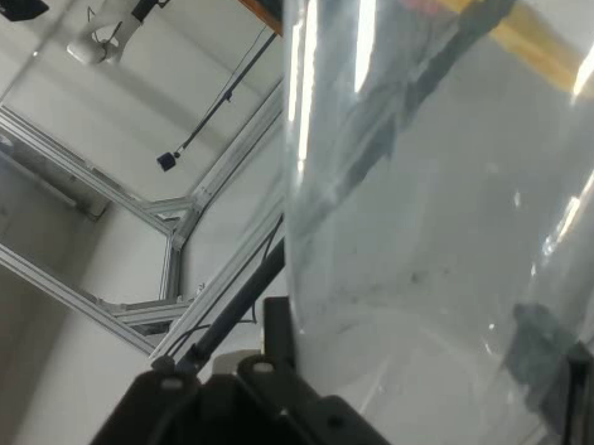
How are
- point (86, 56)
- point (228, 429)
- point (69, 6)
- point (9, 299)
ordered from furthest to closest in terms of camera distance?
point (9, 299)
point (69, 6)
point (86, 56)
point (228, 429)

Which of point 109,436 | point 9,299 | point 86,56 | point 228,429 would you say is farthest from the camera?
point 9,299

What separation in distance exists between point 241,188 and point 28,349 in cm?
131.4

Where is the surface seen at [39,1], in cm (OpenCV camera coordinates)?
(-70.0, -60.2, 205.0)

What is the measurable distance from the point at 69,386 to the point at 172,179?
79.7 cm

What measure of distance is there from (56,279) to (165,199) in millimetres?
908

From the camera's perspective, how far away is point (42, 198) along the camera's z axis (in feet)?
11.11

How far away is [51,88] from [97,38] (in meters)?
0.44

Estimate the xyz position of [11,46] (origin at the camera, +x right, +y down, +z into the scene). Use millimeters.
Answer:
(-937, -582, 2483)

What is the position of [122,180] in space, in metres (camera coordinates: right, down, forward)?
(-0.620, -0.148, 2.699)

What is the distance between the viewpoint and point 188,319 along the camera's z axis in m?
1.86

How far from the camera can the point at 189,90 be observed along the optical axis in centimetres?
267.3

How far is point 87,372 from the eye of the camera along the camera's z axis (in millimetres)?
2321

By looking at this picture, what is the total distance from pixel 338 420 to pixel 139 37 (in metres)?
2.60

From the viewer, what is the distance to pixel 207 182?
2642 millimetres

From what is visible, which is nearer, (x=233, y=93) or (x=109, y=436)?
(x=109, y=436)

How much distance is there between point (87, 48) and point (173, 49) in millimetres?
532

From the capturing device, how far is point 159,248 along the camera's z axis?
8.004 ft

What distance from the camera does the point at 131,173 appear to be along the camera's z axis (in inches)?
106.19

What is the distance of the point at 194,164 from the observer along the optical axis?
2.73 metres

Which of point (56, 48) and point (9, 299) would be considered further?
point (9, 299)

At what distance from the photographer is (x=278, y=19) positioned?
7.370ft

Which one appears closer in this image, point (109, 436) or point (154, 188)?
point (109, 436)
